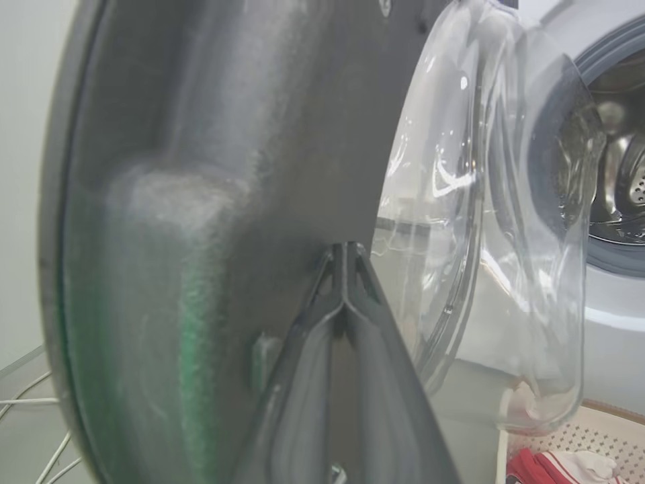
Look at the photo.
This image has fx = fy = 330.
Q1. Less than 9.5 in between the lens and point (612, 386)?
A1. Nope.

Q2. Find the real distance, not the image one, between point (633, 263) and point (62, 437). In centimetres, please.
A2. 104.3 cm.

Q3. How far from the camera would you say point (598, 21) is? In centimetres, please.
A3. 33.7 cm.

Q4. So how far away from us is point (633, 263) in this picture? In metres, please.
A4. 0.428 m.

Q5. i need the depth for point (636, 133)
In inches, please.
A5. 24.5 in.

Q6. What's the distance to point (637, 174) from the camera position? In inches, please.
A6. 25.6 in.

